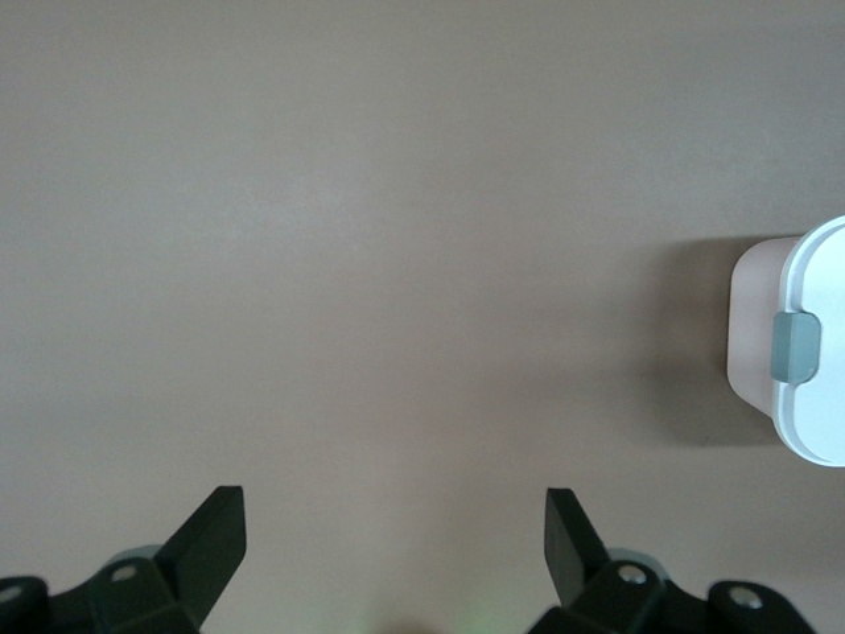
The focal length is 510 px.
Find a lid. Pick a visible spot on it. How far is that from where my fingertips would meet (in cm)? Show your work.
Where the fingertips would meet: at (394, 516), depth ≈ 16.4 cm
Lid: at (808, 342), depth ≈ 45.8 cm
Forward = object depth - fingertip depth = 45.8 - 16.4 = 29.4 cm
Right of the fingertips ≈ 35.5 cm
Down from the fingertips ≈ -4.4 cm
Total distance = √(forward² + right² + down²) = √(29.4² + 35.5² + (-4.4)²) = 46.3 cm
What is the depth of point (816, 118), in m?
0.583
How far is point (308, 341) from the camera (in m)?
0.633
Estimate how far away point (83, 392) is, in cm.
64.8
